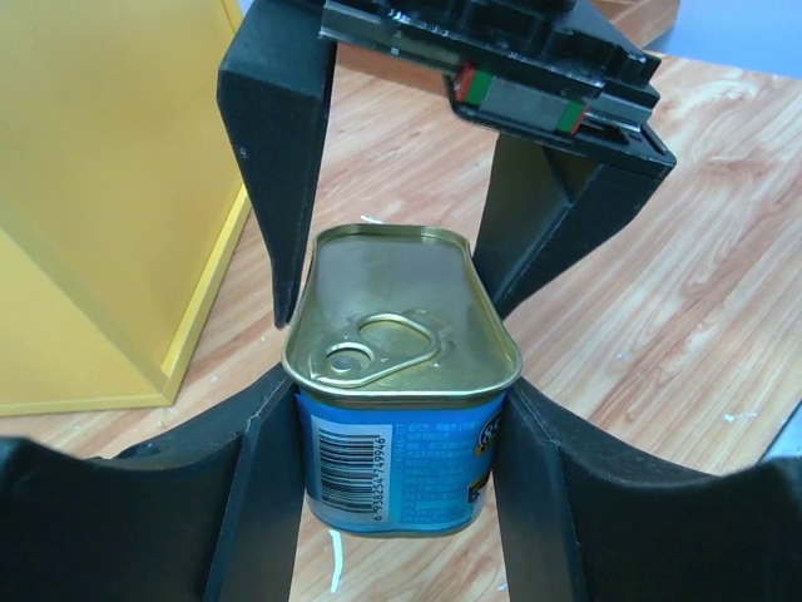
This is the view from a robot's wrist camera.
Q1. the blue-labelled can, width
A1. Maybe 2.0 inches.

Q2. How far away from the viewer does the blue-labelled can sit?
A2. The depth is 4.4 inches.

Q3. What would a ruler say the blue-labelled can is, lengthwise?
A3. I'd guess 3.8 inches.

